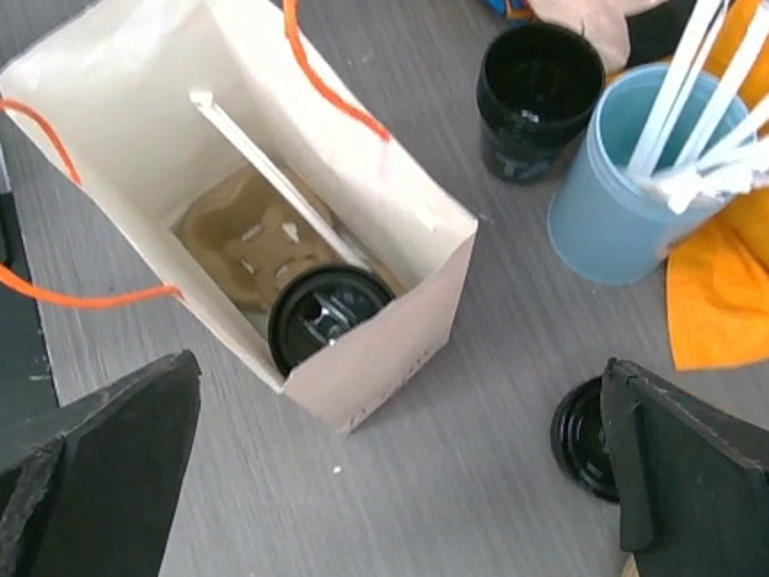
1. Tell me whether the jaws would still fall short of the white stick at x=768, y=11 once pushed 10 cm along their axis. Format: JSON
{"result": true}
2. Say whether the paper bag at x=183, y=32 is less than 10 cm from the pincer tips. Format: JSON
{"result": false}
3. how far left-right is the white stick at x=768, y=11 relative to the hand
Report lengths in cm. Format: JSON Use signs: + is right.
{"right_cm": 21.5}
